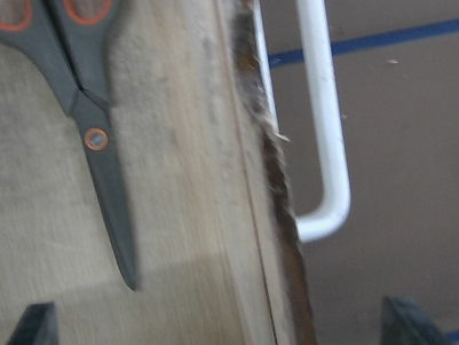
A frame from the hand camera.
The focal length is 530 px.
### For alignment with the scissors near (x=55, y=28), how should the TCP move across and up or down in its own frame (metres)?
0.069 metres left / 0.091 metres up

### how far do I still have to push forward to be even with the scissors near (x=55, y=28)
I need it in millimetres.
95 millimetres

